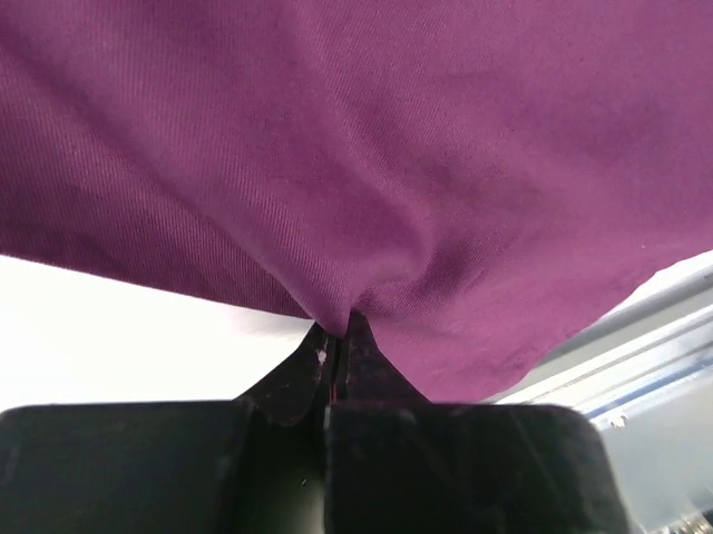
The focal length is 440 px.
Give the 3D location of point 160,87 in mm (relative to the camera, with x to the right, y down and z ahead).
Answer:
(-43, -40, 93)

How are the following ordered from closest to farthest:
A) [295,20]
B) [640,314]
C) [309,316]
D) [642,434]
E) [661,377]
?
1. [295,20]
2. [309,316]
3. [640,314]
4. [661,377]
5. [642,434]

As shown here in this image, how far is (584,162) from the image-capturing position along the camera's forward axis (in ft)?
0.45

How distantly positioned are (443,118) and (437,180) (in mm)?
19

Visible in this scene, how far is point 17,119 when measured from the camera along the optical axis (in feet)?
0.30

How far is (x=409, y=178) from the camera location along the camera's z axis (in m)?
0.13

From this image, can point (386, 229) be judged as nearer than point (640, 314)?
Yes

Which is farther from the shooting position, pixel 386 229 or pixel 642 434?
pixel 642 434

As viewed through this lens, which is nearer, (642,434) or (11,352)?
(11,352)

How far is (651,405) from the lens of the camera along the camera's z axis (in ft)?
0.92

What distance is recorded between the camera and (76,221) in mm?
107

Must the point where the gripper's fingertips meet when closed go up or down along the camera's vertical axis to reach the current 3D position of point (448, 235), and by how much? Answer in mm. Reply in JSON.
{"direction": "up", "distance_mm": 29}

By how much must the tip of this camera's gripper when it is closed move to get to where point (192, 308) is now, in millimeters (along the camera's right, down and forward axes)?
(-45, -6, -18)

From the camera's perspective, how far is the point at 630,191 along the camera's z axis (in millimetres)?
145

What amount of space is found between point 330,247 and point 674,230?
127 mm

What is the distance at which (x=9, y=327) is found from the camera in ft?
0.38

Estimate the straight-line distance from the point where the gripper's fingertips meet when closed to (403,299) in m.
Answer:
0.02

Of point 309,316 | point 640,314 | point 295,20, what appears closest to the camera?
point 295,20

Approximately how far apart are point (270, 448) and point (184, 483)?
0.01 m

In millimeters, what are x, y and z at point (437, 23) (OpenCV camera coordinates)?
(18, -58, 100)

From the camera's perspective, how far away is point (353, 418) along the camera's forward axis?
0.03m

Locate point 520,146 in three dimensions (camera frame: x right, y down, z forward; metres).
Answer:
(0.047, -0.037, 0.127)

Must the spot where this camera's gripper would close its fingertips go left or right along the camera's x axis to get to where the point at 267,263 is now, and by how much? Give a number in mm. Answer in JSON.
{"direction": "left", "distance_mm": 20}

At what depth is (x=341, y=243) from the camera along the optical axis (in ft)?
0.42

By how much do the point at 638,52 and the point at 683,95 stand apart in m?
0.03

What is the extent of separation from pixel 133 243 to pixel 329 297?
2.18 inches

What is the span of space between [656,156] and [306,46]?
11.8 cm
